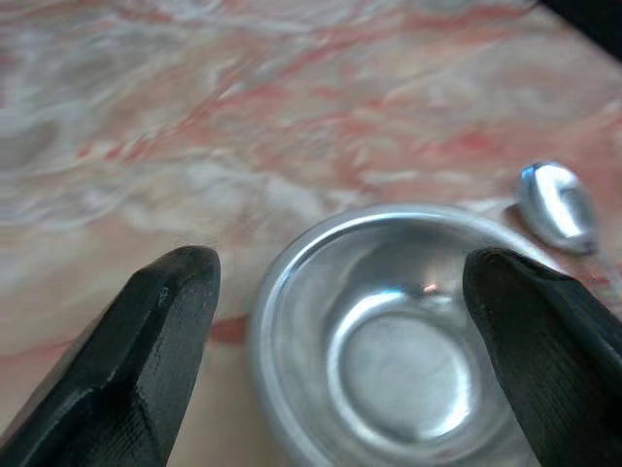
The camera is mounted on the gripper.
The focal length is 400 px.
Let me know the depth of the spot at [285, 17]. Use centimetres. 44.9 cm, roughly.
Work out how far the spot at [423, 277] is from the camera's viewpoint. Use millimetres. The depth is 178 mm.
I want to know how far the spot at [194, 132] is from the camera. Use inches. Looks like 11.7 in.
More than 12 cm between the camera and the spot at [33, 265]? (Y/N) Y
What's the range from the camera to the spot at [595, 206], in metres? 0.227 m.
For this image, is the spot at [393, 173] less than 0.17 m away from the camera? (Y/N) N
